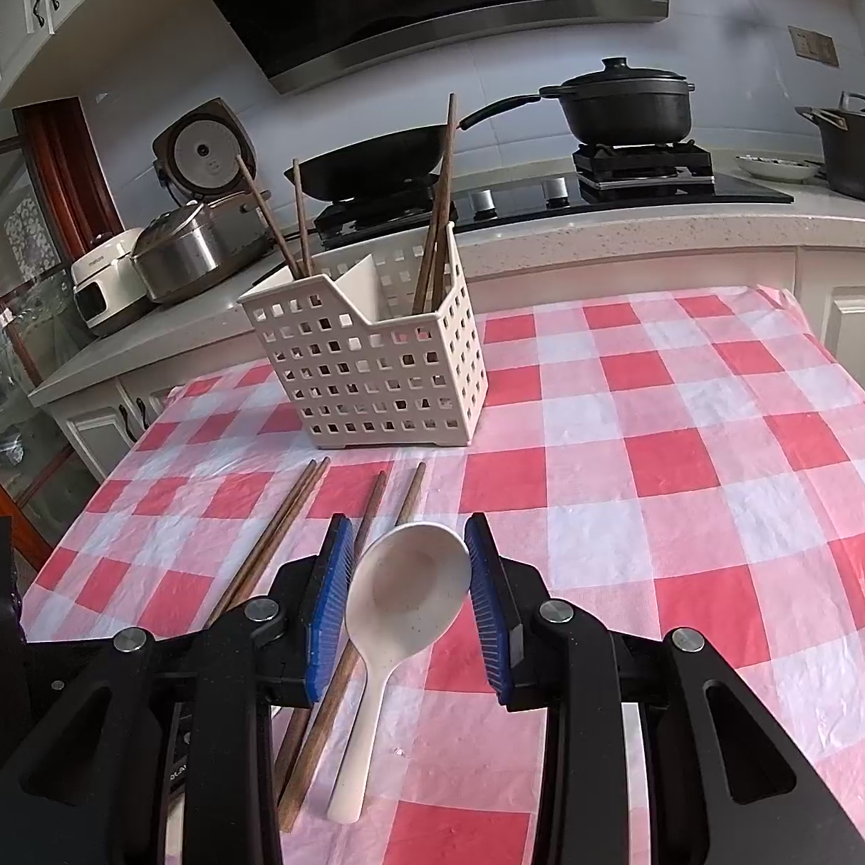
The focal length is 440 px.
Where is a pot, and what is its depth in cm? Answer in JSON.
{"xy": [192, 247], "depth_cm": 76.2}
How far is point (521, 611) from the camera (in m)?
0.080
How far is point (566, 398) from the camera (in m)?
0.336
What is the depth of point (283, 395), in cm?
49.6
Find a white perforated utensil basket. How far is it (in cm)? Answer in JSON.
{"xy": [367, 376], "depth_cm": 31.1}
